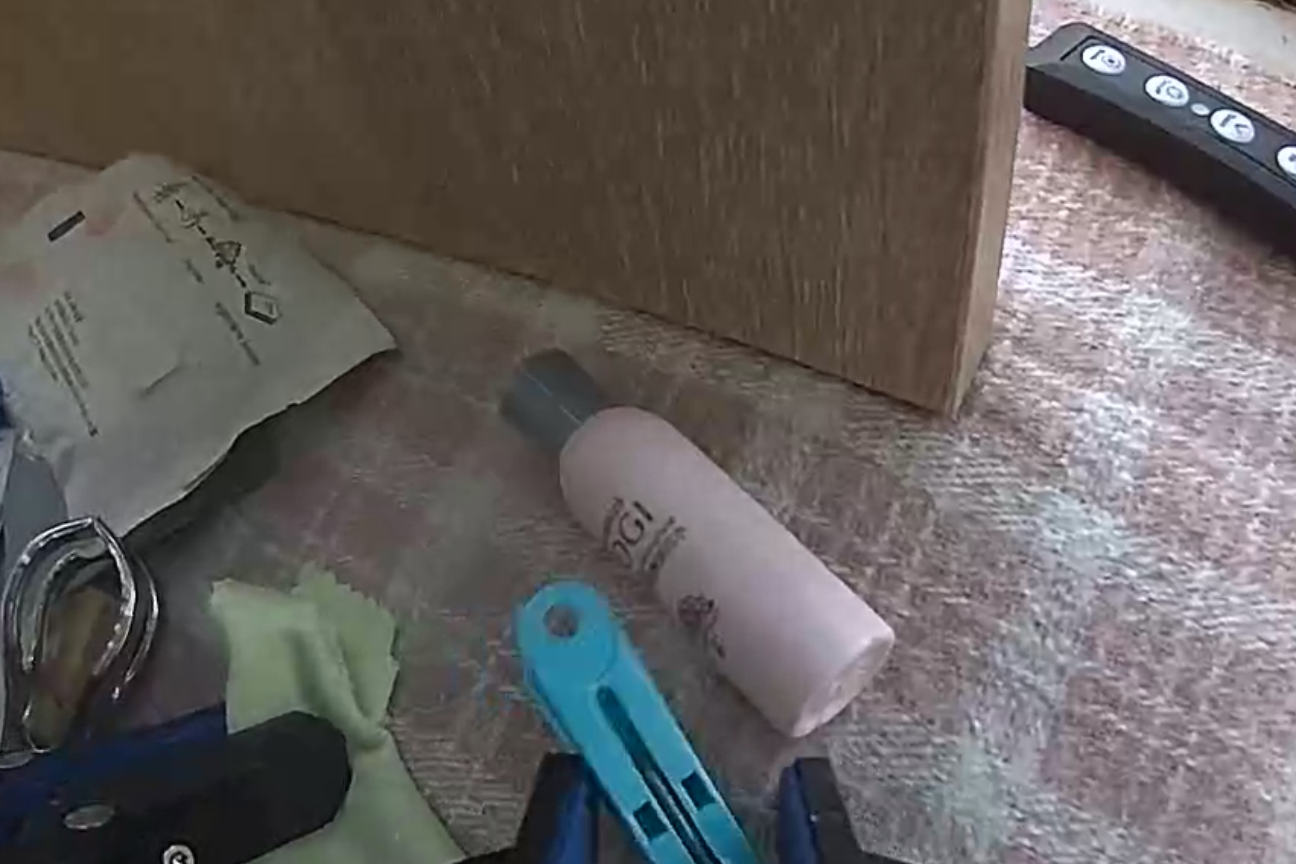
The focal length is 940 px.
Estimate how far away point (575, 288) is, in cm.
17.1
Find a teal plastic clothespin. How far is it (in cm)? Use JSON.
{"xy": [592, 689], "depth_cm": 11.2}
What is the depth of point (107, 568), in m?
0.159
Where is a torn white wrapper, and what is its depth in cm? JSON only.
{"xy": [145, 311], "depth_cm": 16.8}
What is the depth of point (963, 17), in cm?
9.0
